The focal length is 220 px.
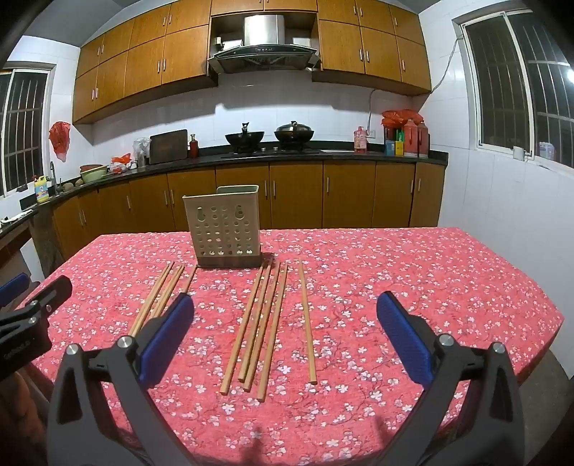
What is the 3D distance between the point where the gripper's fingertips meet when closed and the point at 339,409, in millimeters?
149

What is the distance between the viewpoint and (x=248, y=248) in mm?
401

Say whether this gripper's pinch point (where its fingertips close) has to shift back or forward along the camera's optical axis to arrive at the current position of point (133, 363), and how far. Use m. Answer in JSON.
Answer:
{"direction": "back", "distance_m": 0.077}

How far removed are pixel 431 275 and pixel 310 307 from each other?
0.822 ft

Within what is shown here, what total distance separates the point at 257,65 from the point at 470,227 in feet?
7.426

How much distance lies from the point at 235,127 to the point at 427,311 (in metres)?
2.046

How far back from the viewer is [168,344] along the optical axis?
0.237 feet

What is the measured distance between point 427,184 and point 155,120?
104.03 inches

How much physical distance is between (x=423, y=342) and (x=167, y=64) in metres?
2.133

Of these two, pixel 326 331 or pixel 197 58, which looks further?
pixel 197 58

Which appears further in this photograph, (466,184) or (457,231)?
(466,184)

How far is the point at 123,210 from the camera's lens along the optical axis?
4.826 ft

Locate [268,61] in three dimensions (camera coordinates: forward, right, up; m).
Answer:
(1.437, -0.147, 1.454)

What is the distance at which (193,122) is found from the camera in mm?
1787

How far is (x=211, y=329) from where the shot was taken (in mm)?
264

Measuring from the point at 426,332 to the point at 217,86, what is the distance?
2.262 m

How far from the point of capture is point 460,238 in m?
0.508

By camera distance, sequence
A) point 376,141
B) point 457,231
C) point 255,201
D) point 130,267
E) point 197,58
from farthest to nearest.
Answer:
point 376,141
point 197,58
point 457,231
point 130,267
point 255,201

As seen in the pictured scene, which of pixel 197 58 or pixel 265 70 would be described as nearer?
pixel 197 58

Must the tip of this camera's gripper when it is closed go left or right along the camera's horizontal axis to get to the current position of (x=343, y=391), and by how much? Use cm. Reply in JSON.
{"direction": "right", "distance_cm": 5.8}

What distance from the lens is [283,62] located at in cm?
149.2

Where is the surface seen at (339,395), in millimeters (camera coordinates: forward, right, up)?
(176, 54, -165)

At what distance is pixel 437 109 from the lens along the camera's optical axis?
1.469 m

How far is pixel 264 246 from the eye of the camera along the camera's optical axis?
1.619 ft

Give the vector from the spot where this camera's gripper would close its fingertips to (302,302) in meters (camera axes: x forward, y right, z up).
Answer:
(0.189, 0.023, -0.066)

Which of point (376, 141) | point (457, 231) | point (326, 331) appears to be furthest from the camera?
point (376, 141)

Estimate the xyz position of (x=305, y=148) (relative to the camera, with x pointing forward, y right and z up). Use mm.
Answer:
(1829, 171, 747)
